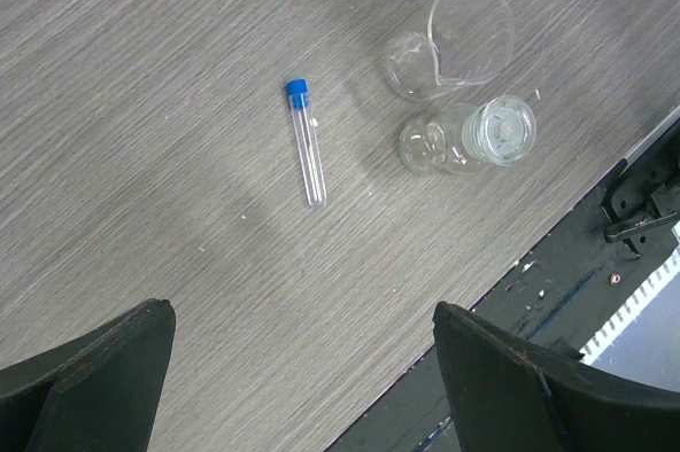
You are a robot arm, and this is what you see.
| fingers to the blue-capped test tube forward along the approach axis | 179 mm |
